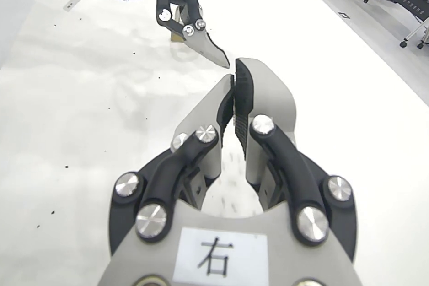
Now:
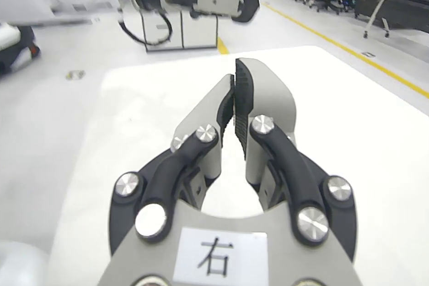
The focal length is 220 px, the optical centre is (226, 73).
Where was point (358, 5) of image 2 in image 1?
out of view
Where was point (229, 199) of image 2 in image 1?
hidden
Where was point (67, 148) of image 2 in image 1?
[13, 55]
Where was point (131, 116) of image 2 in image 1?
[83, 12]
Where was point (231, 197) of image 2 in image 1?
hidden
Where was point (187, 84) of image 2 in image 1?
out of view
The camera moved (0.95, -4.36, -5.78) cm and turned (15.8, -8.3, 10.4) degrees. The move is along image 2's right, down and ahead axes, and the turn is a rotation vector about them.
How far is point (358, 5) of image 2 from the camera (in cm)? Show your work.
Match in image 1: out of view, so can't triangulate
Depth by eye ≈ 406.8 cm
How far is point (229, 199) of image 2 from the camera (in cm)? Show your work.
Match in image 1: hidden, so can't triangulate
Depth by eye ≈ 25.6 cm
